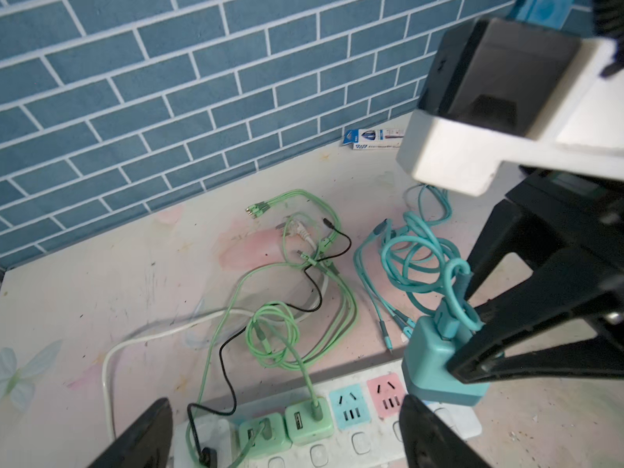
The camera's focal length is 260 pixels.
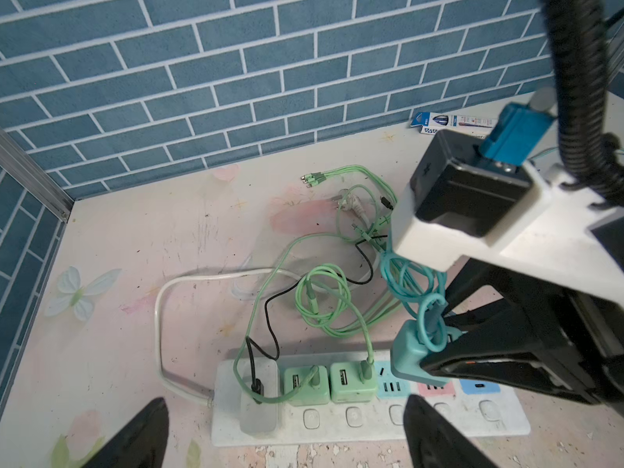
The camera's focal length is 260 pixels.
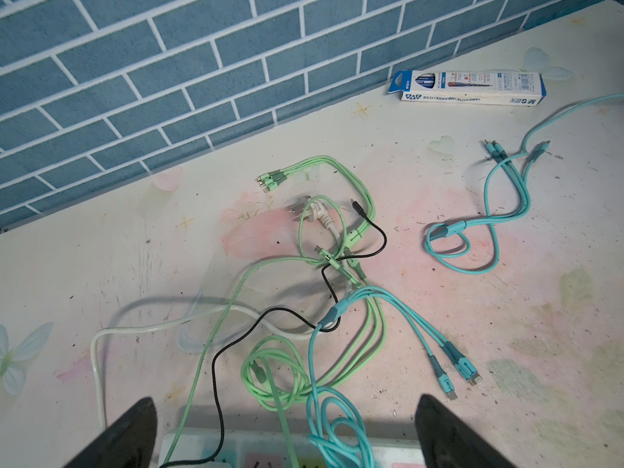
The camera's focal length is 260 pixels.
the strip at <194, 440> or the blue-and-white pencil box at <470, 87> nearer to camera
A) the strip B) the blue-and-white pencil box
A)
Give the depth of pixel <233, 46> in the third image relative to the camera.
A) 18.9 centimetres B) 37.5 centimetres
B)
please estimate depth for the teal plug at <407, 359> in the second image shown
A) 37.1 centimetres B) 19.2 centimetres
B)
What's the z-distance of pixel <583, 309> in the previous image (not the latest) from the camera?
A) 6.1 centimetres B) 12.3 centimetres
B)
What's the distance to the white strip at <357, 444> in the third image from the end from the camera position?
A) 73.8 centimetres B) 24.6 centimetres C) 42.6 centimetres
B)
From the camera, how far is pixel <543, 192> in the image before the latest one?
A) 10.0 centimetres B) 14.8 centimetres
A)
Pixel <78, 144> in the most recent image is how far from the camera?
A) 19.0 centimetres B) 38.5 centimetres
B)
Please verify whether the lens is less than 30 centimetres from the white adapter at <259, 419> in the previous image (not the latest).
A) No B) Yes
B)
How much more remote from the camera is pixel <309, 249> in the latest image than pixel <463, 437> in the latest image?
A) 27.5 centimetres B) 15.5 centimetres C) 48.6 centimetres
A)
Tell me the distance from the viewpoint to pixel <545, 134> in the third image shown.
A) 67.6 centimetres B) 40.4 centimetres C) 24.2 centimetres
B)
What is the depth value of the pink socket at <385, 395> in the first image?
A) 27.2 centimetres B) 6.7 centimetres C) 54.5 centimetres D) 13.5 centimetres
A)
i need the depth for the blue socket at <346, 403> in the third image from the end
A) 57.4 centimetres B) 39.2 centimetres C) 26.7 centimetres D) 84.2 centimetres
C)
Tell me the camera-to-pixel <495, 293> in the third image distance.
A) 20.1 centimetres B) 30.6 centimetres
B)
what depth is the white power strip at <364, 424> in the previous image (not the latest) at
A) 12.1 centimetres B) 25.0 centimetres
B)
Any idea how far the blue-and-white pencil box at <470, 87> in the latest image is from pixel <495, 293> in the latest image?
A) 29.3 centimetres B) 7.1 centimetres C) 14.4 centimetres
A)
